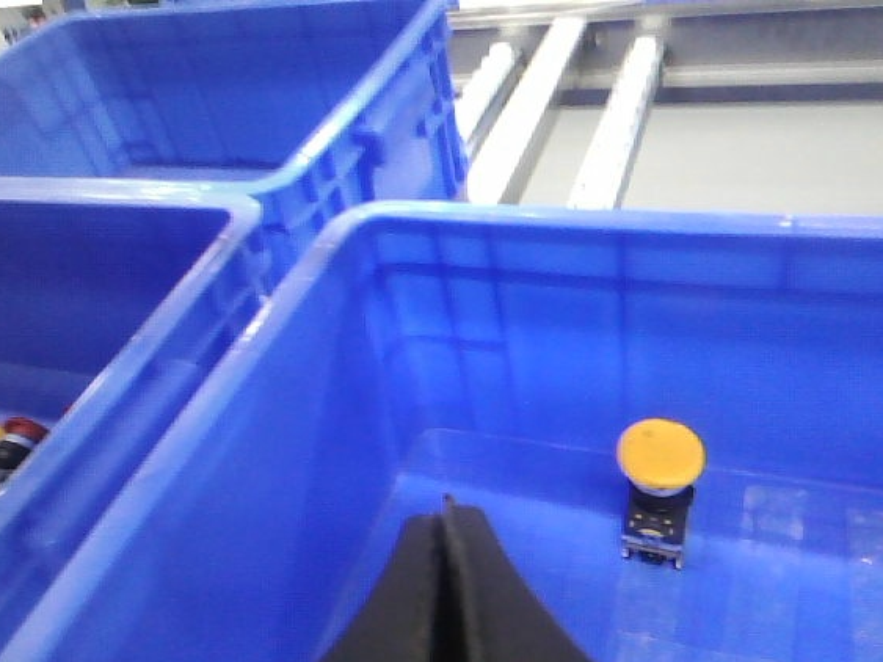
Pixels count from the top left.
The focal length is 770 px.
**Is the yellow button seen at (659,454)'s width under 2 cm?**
Nope

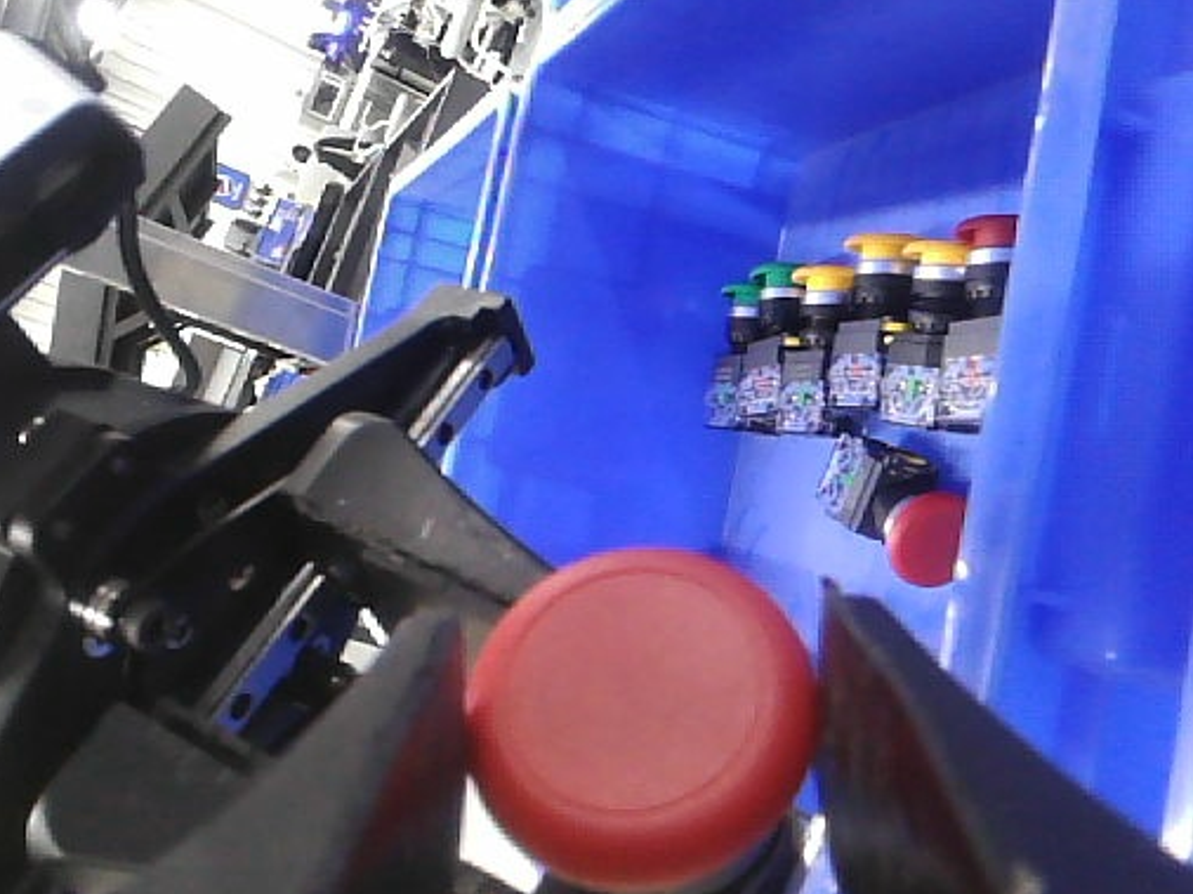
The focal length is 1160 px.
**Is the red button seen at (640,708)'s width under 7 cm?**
Yep

